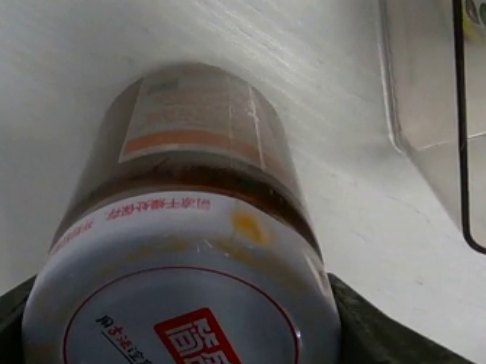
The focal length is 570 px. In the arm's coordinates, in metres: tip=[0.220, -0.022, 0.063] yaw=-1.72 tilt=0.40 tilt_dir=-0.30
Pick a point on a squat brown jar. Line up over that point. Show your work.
Squat brown jar: at (196, 150)
Going straight down, the gripper lands at: (189, 284)
Gap right in the picture ≈ 0.003 m
Gap up in the picture ≈ 0.044 m
Picture right, in the arm's axes = (cos(yaw), sin(yaw)) = (cos(-1.72), sin(-1.72)) = (-0.149, -0.989)
Picture up, in the arm's axes = (-sin(yaw), cos(yaw)) = (0.989, -0.149)
Move = gap right × picture right + gap up × picture up = 0.003 × (-0.149, -0.989) + 0.044 × (0.989, -0.149) = (0.043, -0.010) m
Target = tip + move = (0.220, -0.022) + (0.043, -0.010) = (0.263, -0.032) m
Distance to move = √(0.043² + (-0.010)²) = 0.044 m
Already lined up (within 0.02 m)? 0.044 ≥ 0.02, so no
